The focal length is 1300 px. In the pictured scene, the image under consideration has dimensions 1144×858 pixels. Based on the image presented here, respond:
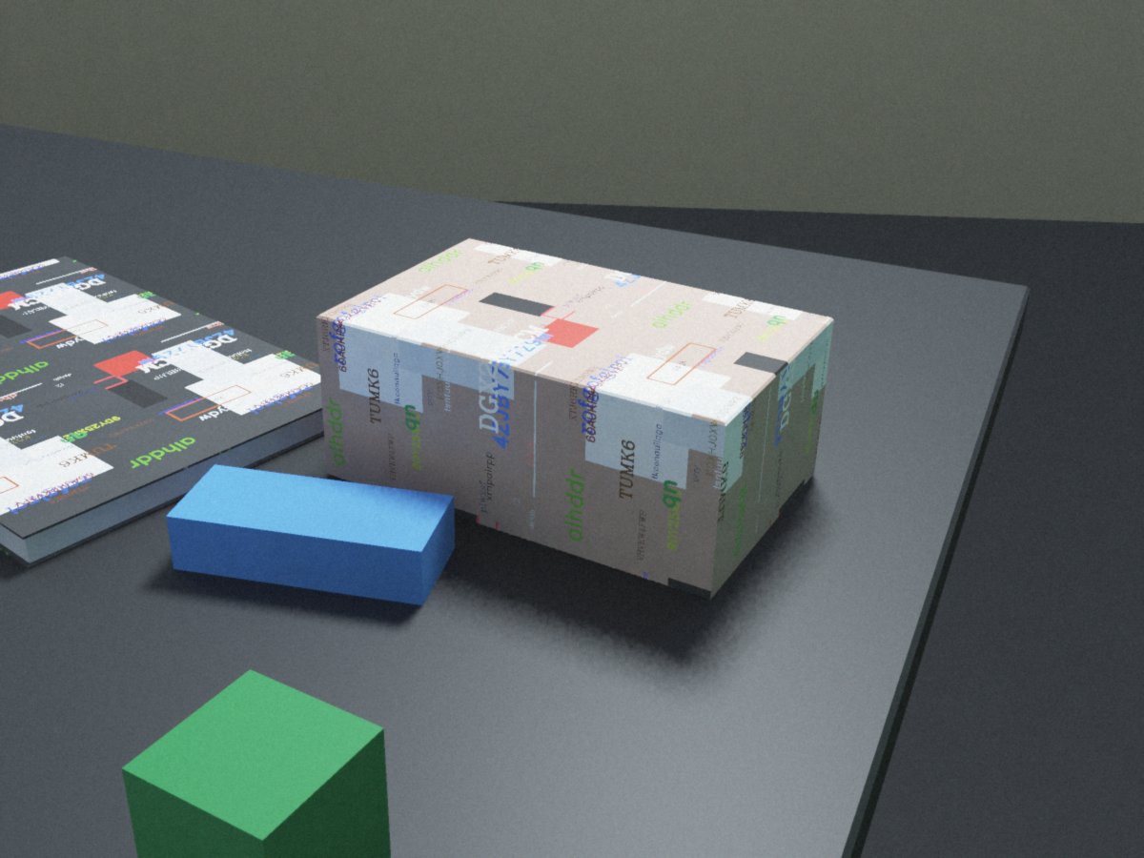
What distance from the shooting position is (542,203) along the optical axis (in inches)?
135.78

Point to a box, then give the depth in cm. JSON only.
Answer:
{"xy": [579, 406], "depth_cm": 42.4}

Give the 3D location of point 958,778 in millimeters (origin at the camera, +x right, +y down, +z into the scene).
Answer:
(458, 414, 1541)

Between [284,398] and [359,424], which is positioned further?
[284,398]

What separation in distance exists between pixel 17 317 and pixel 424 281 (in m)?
0.218

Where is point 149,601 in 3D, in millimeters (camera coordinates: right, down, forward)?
(-137, 56, 422)

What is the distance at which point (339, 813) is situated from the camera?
0.300m

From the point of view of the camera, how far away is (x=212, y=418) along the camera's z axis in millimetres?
508

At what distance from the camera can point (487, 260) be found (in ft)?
1.706

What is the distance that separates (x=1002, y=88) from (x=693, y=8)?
2.645 feet

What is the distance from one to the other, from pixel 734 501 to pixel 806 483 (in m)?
0.083

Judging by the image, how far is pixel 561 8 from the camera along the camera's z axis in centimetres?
322.2

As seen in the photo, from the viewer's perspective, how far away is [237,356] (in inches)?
22.08

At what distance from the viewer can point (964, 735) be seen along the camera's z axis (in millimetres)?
1609

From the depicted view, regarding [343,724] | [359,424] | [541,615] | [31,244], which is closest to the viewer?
[343,724]

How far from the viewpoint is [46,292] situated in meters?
0.620

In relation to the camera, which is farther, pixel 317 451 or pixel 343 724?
pixel 317 451

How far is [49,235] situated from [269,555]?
15.24 inches
